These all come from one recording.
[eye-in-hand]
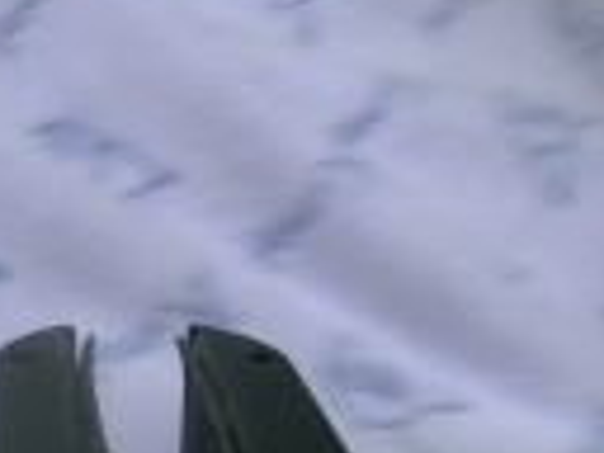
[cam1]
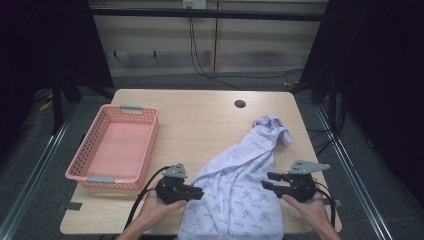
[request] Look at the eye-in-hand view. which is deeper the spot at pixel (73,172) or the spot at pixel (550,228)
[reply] The spot at pixel (550,228), by depth.
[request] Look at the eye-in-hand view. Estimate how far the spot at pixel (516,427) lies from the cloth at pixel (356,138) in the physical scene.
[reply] About 0.06 meters, straight-line.
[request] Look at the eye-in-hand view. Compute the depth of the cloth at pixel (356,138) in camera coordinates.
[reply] The depth is 0.21 meters.
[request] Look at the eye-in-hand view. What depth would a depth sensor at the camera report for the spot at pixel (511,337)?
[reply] Maybe 0.20 meters.
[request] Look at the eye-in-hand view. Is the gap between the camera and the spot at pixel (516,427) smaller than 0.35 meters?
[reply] Yes
